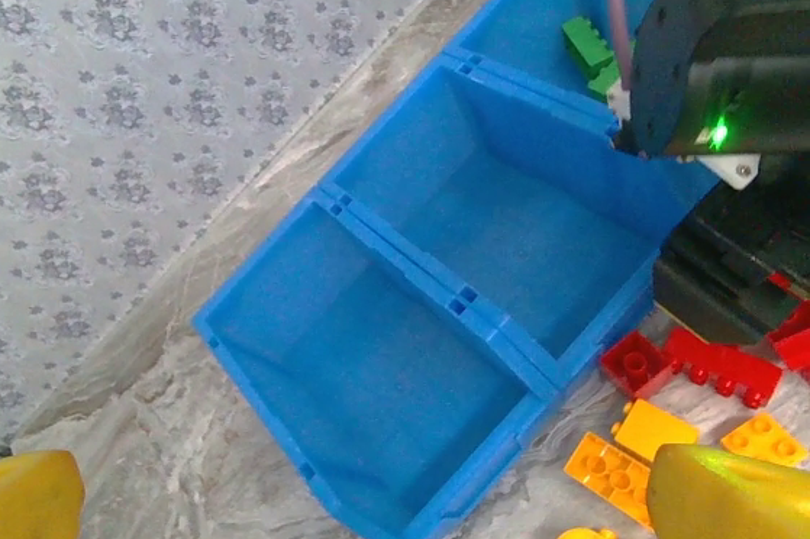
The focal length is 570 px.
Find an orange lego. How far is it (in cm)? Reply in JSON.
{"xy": [609, 471], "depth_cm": 37.0}
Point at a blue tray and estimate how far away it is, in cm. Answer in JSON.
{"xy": [425, 286], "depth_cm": 38.3}
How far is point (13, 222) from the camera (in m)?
0.566
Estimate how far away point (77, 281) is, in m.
0.641
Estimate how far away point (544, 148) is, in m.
0.450
